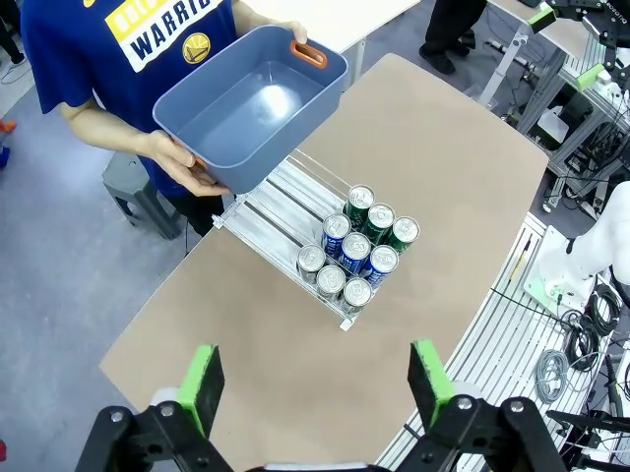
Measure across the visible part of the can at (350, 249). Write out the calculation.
Physical span: about 4.7 cm
Endpoints: (342, 245), (365, 258)
Span in the image = sqrt((365 - 342)^2 + (258 - 245)^2) = 26 px
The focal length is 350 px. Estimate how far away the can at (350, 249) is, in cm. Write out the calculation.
Depth = focal length * physical span / span in the image = 350 * 4.7 / 26 = 63.3 cm
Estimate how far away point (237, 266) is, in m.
0.757
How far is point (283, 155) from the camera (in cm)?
53.7
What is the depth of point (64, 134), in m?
1.932
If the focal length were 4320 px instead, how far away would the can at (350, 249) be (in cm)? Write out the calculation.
Depth = focal length * physical span / span in the image = 4320 * 4.7 / 26 = 780.9 cm
